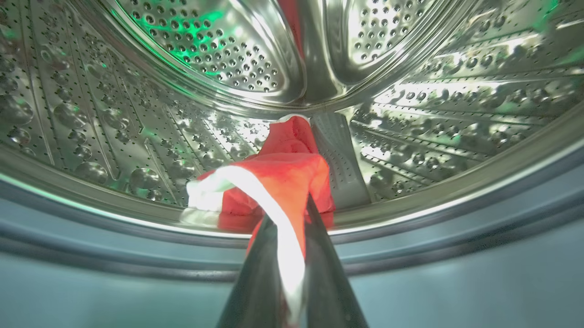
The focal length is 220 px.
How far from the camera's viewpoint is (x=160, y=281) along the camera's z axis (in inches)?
4.69

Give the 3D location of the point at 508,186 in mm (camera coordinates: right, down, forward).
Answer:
(104, 5, 102)

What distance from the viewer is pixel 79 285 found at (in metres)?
0.103

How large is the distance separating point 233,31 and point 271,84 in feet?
0.304

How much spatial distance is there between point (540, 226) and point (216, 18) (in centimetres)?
39.6

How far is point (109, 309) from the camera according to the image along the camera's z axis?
10.5cm

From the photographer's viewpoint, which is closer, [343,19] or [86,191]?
[86,191]

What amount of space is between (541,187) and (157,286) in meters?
0.196

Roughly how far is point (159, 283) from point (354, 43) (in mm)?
368

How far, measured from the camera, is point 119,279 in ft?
0.373

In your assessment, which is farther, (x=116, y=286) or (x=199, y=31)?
(x=199, y=31)

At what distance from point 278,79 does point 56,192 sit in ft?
1.040

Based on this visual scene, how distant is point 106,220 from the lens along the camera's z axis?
0.119 meters

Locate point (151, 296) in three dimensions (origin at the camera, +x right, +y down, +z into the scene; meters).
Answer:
(-0.075, 0.064, 0.115)

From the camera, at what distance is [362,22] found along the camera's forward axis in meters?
0.307

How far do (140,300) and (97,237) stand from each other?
0.136 feet

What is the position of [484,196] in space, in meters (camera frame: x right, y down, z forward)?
(0.097, 0.010, 0.109)

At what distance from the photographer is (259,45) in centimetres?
33.2

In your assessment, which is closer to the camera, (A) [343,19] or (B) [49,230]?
(B) [49,230]

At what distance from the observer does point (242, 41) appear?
12.88 inches

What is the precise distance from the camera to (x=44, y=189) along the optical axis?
0.110 meters
